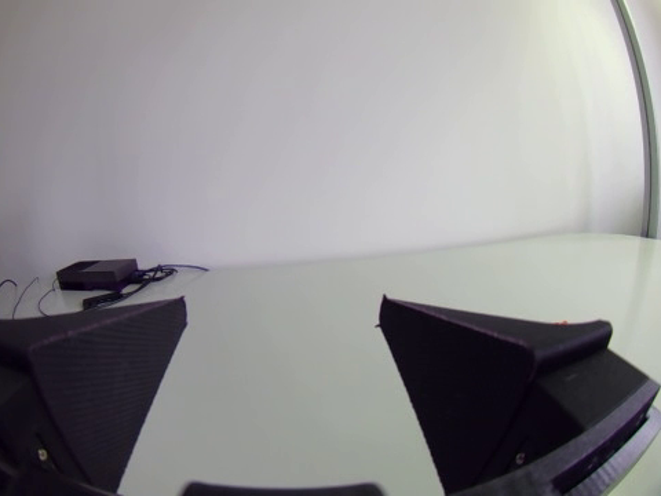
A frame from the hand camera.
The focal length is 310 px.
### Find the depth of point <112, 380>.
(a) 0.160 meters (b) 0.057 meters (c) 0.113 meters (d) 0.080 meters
(b) 0.057 meters

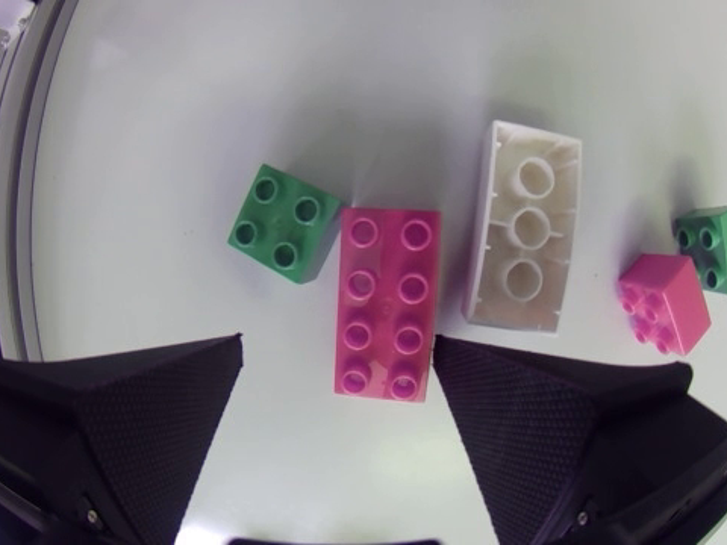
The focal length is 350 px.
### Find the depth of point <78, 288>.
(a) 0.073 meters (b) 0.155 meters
(b) 0.155 meters

